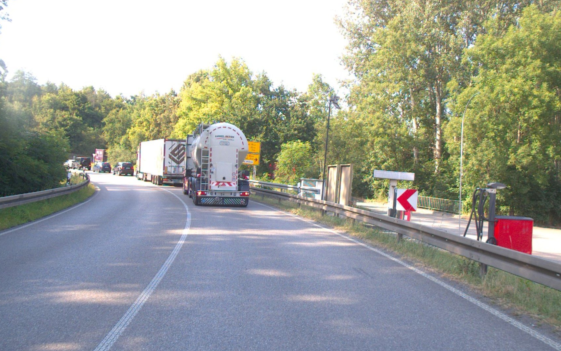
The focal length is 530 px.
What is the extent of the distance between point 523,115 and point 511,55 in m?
4.98

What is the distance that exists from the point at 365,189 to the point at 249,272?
4929 cm

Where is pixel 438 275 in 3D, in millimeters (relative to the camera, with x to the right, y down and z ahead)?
(2545, 1523, 8512)

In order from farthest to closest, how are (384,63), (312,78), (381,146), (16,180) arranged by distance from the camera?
(312,78)
(384,63)
(381,146)
(16,180)

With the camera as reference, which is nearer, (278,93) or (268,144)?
(268,144)

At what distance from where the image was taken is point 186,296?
6.64 meters

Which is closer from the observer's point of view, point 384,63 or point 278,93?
point 384,63

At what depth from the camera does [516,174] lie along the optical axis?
3740 centimetres

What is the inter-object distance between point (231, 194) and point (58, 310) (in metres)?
18.3

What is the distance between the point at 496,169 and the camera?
37.6 m

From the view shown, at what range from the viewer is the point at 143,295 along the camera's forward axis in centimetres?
666

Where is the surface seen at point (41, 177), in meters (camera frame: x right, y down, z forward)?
(-10.20, 0.10, 22.76)

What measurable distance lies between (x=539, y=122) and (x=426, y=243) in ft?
106

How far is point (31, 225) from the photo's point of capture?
14.7 m

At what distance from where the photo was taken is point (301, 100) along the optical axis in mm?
58087

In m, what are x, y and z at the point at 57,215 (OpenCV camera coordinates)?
(-7.48, 1.26, 17.90)

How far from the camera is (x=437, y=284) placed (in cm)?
765

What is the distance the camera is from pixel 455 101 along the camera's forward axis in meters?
40.7

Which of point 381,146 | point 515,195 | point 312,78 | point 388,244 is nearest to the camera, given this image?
point 388,244

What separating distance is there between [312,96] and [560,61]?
26725 mm

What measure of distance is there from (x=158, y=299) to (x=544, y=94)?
35720 millimetres

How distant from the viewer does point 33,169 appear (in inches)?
808
